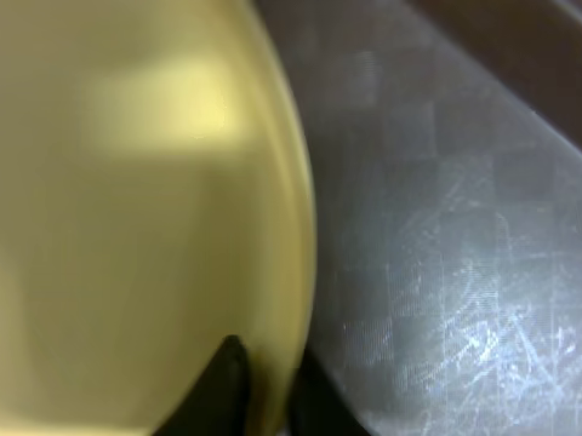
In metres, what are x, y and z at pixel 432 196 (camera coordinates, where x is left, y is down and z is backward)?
(-0.032, -0.005, -0.092)

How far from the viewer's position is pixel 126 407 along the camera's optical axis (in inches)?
4.03

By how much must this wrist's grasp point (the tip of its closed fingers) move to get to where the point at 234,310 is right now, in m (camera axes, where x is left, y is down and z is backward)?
(0.008, -0.011, -0.003)

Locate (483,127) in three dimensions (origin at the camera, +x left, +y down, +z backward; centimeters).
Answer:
(-4.2, -2.0, -8.9)

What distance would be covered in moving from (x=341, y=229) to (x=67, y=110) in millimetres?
73

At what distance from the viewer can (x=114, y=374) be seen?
102 mm

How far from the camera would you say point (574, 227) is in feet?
0.30

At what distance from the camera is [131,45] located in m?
0.09

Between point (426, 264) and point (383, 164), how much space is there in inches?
1.01

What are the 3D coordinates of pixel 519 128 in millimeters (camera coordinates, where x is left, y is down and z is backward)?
(-50, -20, -89)

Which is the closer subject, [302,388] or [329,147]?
[302,388]

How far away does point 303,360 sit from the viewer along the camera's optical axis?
0.261 ft

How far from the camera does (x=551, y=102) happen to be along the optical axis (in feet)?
0.29

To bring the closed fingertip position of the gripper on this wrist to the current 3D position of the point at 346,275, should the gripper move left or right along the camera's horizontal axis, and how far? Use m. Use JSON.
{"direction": "right", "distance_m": 0.019}

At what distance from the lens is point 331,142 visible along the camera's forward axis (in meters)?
0.09

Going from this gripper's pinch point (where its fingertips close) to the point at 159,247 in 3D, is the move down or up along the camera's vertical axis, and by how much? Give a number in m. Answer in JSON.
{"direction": "up", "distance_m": 0.026}

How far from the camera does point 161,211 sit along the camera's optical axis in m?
0.10

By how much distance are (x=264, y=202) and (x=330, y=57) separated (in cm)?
3.6

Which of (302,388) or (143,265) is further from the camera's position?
(143,265)

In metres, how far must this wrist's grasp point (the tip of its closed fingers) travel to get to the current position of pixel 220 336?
0.01

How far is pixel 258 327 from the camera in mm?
98

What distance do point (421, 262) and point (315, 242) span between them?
0.082 feet

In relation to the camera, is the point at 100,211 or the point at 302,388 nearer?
the point at 302,388

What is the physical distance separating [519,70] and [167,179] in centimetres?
8.3
